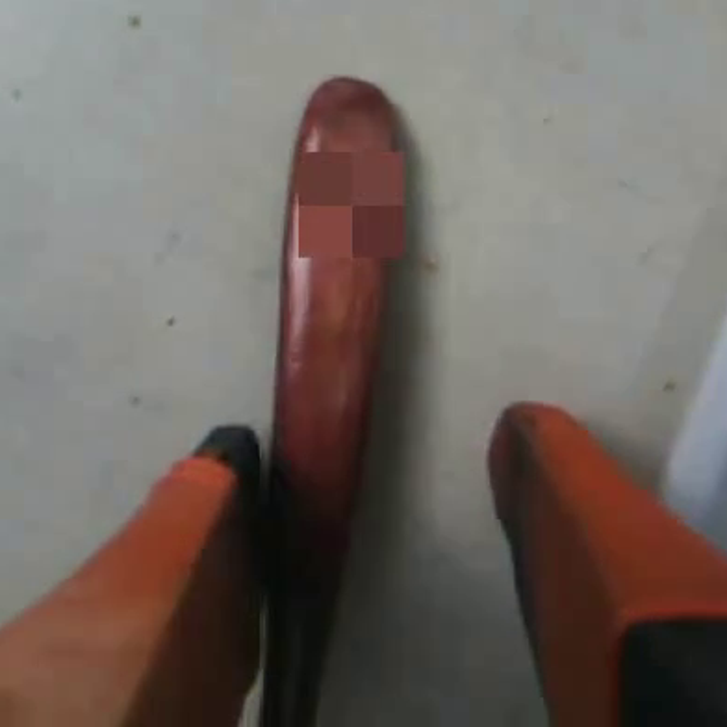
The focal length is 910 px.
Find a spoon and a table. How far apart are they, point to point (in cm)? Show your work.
Spoon: at (338, 310), depth ~ 11.0 cm
Table: at (12, 115), depth ~ 12.5 cm
Difference across the image ~ 5.2 cm
Depth difference = 12.5 - 11.0 = 1.5 cm
Distance = sqrt(difference across the image**2 + depth difference**2) = sqrt(5.2**2 + 1.5**2) = 5.4 cm
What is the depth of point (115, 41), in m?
0.12
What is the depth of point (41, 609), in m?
0.08
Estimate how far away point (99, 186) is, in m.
0.13
